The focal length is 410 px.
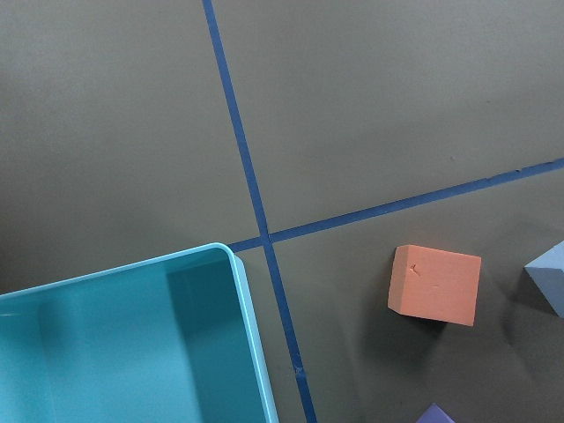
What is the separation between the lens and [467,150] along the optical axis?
16.68 inches

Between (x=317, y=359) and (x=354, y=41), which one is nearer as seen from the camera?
(x=317, y=359)

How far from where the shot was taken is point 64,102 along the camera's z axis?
451 millimetres

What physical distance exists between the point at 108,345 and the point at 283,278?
0.19m

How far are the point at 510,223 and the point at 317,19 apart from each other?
0.29 metres

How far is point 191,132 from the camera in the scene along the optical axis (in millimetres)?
440

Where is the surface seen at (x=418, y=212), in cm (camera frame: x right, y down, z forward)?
(13.9, -0.1, 42.0)

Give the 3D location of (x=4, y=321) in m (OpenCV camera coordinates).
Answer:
(-0.264, 0.102, 0.388)

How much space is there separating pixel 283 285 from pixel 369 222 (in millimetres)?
110

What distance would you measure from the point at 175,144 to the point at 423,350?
1.087 ft

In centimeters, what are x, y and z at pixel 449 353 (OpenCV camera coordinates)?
(16.5, 13.8, 40.4)

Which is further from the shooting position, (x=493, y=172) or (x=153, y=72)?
(x=153, y=72)

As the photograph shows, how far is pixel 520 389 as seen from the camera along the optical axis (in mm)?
397

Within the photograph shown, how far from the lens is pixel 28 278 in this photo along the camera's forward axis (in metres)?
0.43

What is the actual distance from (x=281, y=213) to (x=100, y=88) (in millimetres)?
243

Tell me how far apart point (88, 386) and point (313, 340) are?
23.3cm

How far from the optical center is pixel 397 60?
43.7cm

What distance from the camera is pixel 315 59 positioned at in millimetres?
442

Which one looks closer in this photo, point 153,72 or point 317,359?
point 317,359

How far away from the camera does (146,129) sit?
443 millimetres

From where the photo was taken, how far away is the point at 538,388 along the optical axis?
0.40 m
